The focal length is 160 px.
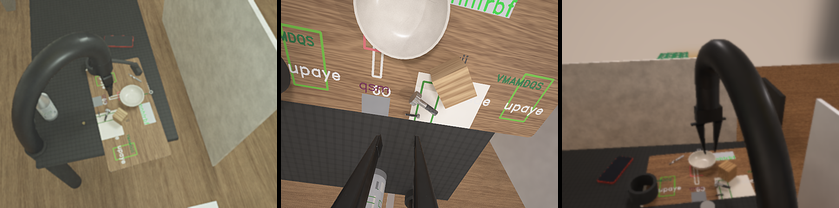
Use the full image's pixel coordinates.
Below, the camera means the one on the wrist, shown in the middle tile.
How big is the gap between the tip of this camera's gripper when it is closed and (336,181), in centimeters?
36.1

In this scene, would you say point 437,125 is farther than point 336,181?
No

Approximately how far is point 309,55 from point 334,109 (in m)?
0.098

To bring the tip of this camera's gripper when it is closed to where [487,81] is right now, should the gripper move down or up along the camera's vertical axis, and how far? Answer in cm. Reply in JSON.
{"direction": "up", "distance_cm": 7.0}

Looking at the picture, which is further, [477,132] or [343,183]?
[343,183]

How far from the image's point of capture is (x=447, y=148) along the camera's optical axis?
1.126ft

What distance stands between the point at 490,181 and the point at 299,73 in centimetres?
201.2

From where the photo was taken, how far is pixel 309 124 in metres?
0.301

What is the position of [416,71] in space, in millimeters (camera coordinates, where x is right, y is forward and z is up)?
(-5, 246, 52)

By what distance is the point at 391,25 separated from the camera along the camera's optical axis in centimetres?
20.8

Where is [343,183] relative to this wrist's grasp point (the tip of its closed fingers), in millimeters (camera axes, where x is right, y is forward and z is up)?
(-179, 262, -174)

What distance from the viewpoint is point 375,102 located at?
276 mm

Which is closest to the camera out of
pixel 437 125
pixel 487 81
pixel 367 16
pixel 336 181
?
pixel 367 16

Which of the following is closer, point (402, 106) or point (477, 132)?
point (402, 106)

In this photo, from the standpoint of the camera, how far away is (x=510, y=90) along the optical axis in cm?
26.8

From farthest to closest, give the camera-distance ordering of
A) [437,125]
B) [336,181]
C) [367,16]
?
[336,181] > [437,125] > [367,16]

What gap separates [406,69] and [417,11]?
3.15 inches

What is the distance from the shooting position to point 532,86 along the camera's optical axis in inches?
10.40

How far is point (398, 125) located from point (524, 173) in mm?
525

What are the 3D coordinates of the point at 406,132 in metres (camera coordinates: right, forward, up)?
(-0.027, 0.316, -0.057)

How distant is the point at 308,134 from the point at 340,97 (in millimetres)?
121

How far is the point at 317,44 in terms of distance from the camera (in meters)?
0.222

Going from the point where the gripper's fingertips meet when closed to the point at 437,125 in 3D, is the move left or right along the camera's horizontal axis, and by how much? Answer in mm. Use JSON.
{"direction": "right", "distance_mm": 55}

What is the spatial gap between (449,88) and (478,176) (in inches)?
70.63

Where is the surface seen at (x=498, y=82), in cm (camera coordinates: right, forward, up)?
(13.0, 25.9, 3.6)

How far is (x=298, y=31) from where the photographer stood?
0.214 metres

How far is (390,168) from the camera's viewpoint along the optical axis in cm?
37.7
